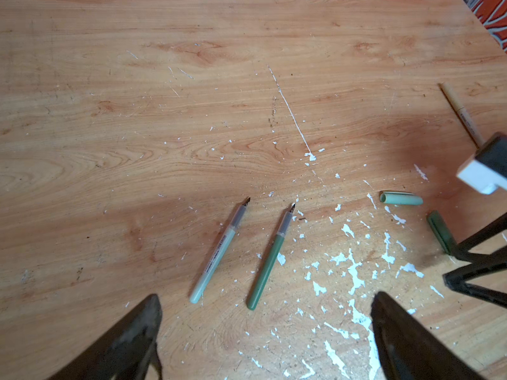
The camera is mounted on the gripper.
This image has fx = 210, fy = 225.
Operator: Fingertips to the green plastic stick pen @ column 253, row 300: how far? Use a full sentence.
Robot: From the end effector fingertips to the green plastic stick pen @ column 253, row 300 it is 14.9 cm.
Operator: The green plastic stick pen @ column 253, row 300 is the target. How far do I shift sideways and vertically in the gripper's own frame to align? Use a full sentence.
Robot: The alignment correction needed for the green plastic stick pen @ column 253, row 300 in the tool frame is 0.9 cm left and 11.9 cm down.
